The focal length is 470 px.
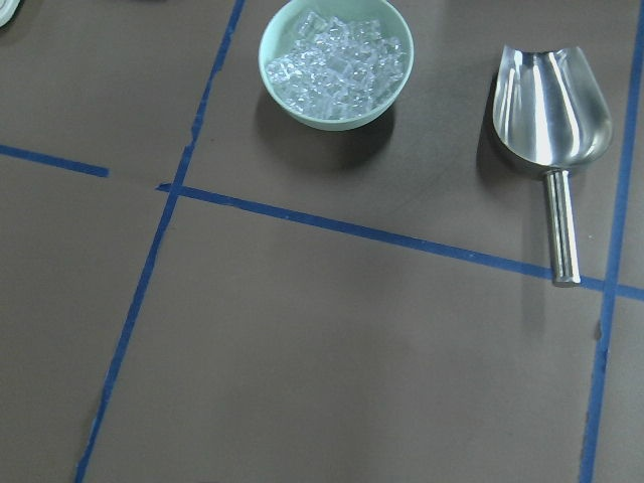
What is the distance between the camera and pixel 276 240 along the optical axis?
16.87 inches

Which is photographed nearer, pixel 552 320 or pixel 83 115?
pixel 552 320

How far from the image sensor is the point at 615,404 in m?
0.377

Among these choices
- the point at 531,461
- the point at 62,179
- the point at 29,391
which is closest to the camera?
the point at 531,461

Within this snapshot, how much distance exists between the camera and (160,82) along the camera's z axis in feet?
1.555

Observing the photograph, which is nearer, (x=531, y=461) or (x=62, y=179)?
(x=531, y=461)

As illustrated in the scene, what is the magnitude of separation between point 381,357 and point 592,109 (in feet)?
0.910

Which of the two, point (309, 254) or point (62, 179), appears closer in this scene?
point (309, 254)

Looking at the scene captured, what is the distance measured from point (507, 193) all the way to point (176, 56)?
35.5 centimetres

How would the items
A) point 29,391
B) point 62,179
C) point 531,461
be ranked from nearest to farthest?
point 531,461
point 29,391
point 62,179

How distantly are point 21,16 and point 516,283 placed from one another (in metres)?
0.581

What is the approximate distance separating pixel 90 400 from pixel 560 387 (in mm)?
402

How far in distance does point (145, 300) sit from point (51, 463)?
157 millimetres

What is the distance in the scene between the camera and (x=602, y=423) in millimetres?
374

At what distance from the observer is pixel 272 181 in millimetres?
442

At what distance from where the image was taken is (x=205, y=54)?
0.477 metres

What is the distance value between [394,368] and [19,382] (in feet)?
1.100

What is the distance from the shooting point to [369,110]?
1.351 ft

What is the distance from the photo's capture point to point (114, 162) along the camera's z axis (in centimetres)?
45.8

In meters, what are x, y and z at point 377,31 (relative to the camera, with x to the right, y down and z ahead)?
(0.050, -0.192, 0.428)

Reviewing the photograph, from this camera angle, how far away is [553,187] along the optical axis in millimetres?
375

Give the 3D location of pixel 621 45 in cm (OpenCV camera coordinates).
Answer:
(28.8, -18.8, 44.7)

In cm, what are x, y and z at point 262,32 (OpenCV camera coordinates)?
(-6.3, -21.3, 47.8)
